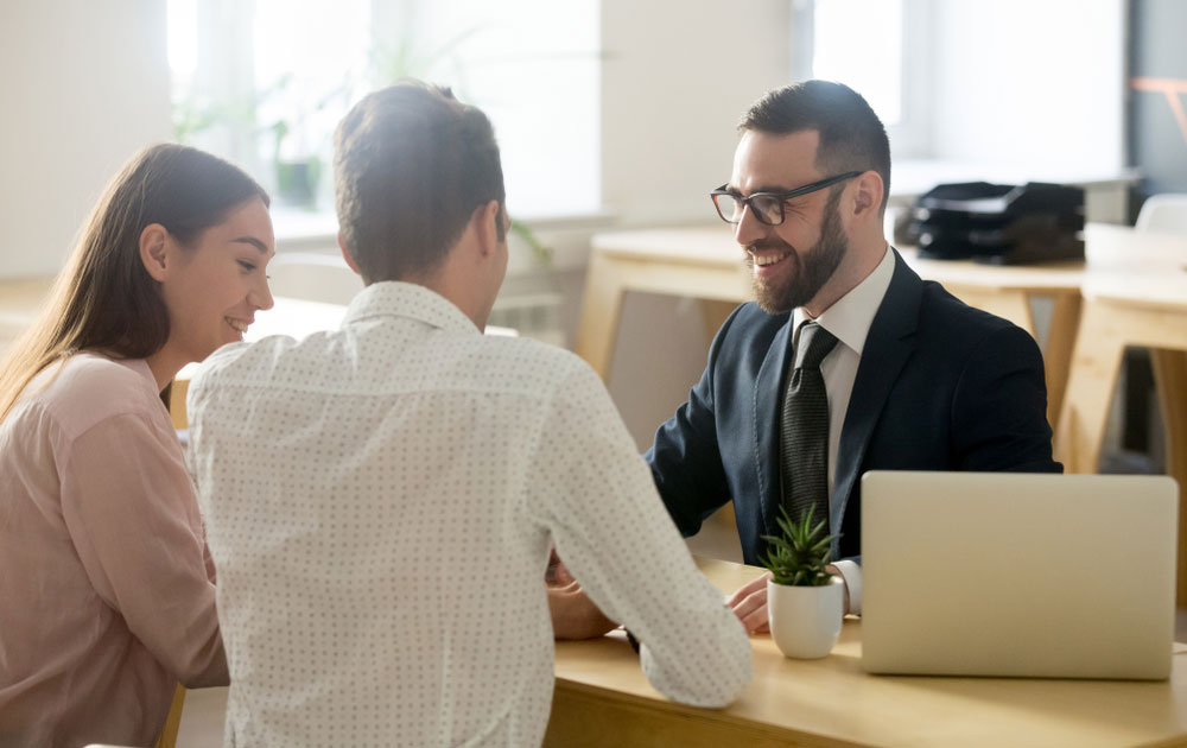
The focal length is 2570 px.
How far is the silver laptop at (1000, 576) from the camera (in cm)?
268.7
